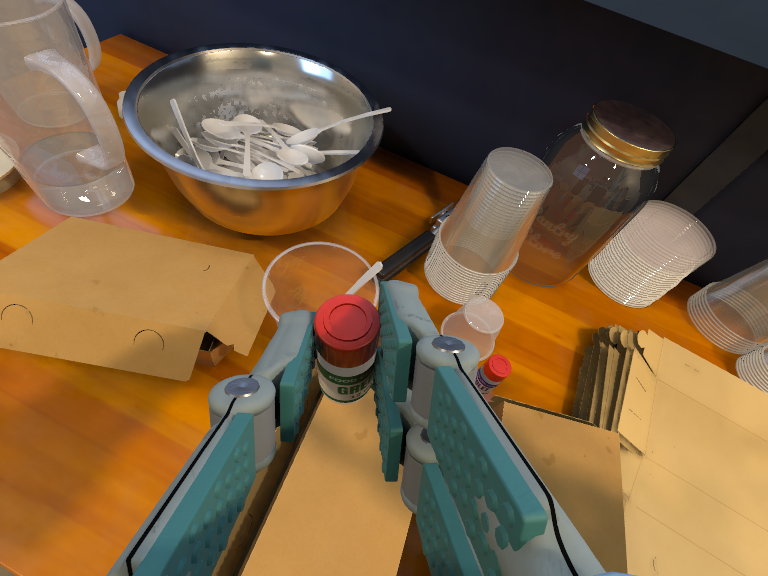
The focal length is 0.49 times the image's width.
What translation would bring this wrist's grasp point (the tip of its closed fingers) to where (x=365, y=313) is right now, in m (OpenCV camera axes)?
(0.006, -0.015, 0.003)

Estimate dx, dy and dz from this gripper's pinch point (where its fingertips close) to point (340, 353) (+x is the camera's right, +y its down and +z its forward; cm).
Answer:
(-0.2, -0.2, -0.2)

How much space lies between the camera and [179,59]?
0.425 metres

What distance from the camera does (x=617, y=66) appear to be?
410mm

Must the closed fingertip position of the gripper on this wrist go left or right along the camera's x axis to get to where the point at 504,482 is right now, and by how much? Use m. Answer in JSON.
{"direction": "right", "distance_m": 0.029}

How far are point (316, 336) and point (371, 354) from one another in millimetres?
21

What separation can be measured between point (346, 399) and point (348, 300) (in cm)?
4.7

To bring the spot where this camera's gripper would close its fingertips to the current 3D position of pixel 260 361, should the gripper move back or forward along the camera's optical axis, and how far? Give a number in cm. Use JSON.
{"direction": "back", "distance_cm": 2.2}

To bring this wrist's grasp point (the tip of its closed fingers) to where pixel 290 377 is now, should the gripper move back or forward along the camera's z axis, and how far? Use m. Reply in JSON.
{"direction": "back", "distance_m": 0.030}

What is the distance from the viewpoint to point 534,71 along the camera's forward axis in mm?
444

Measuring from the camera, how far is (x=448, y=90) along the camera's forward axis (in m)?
0.499

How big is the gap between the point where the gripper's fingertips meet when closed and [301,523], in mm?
193

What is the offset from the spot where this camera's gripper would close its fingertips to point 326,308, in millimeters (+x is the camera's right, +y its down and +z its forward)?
(-7, -16, 4)

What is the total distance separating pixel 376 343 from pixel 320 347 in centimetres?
1.9

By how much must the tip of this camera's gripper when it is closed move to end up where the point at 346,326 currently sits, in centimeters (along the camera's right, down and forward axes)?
(0.0, -1.1, 0.0)

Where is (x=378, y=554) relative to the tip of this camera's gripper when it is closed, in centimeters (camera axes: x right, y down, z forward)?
(0.9, 15.4, 13.0)

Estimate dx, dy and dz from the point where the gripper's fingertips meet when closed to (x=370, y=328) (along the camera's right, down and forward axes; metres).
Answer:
(0.008, -0.010, 0.001)

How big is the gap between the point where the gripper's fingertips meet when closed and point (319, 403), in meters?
0.206

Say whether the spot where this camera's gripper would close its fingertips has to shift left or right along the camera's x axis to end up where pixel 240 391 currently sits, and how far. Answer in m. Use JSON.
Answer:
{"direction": "left", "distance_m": 0.020}

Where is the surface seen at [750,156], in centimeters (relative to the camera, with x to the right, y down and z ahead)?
(39.2, -14.1, 41.4)
